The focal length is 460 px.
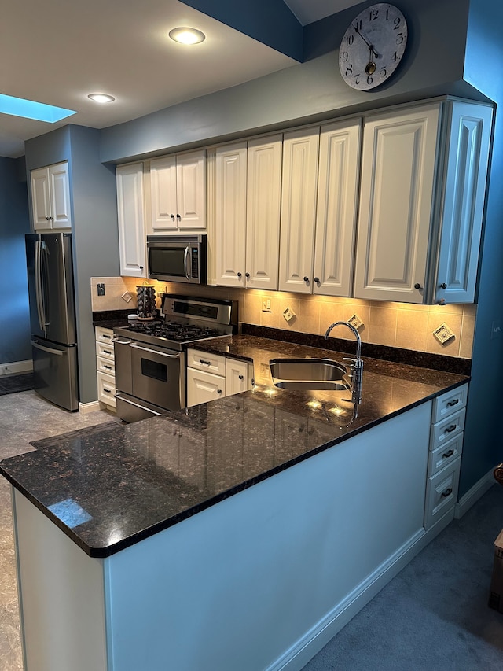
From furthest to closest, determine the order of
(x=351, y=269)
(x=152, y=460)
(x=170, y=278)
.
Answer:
(x=170, y=278) > (x=351, y=269) > (x=152, y=460)

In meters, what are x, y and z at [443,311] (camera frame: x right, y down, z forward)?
(1.09, -0.14, 2.61)

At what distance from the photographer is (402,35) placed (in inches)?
83.0

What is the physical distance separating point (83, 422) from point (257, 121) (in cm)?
292

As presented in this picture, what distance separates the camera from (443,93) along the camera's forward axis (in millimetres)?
2143

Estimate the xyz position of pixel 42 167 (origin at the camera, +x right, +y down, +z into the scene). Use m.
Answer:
(-1.98, -1.59, 4.34)

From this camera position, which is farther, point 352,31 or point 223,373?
point 223,373

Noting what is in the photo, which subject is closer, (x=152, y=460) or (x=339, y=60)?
(x=152, y=460)

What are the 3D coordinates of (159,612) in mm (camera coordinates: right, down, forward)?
(-240, 726, 1203)

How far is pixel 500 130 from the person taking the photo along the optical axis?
2.37 meters

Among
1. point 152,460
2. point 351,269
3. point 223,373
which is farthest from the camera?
point 223,373

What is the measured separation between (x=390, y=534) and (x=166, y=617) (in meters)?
1.32

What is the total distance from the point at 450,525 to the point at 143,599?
2139mm

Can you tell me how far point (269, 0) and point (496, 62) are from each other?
115 cm

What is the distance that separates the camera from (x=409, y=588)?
85.5 inches

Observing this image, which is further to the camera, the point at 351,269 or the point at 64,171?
the point at 64,171

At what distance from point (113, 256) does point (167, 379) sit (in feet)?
5.12

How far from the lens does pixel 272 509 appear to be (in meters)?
1.50

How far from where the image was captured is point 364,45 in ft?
7.29

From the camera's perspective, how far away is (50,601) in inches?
51.4

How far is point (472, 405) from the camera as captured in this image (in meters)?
2.64

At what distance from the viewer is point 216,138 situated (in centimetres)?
312

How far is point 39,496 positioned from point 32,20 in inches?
81.5
